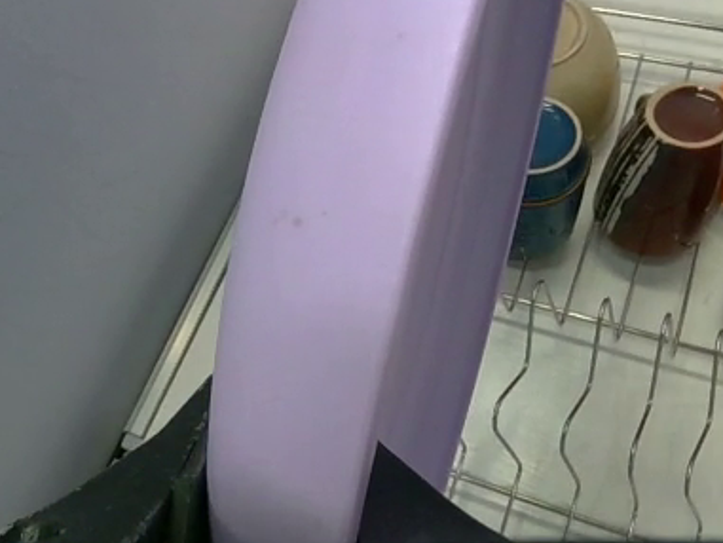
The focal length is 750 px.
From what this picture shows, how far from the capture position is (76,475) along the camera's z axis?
0.467 meters

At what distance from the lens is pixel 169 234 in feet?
1.627

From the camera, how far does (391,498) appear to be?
87 mm

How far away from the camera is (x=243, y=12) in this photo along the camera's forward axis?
504 mm

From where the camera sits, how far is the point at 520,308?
46.7 cm

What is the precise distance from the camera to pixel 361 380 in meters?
0.073

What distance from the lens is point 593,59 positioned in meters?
0.445

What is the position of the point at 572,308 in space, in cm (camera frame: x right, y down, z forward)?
(12.8, 2.3, 46.3)

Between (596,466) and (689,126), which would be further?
(596,466)

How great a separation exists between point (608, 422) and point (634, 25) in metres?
0.291

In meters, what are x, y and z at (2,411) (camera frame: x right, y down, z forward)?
(-0.194, 0.076, 0.386)

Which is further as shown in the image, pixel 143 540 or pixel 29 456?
pixel 29 456

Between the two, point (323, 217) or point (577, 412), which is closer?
point (323, 217)

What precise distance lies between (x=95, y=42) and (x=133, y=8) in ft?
0.115

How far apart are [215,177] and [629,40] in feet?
1.011

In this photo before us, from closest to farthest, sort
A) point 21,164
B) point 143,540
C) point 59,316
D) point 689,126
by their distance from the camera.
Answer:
point 143,540, point 21,164, point 689,126, point 59,316

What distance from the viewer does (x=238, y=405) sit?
7.9 centimetres

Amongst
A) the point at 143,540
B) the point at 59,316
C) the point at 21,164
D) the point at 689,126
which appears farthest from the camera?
the point at 59,316

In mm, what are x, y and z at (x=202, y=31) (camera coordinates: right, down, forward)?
(-100, -150, 465)

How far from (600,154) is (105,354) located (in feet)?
1.136

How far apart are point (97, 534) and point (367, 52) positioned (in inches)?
2.18

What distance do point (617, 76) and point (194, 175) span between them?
10.95 inches

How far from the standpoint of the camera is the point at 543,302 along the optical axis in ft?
1.533
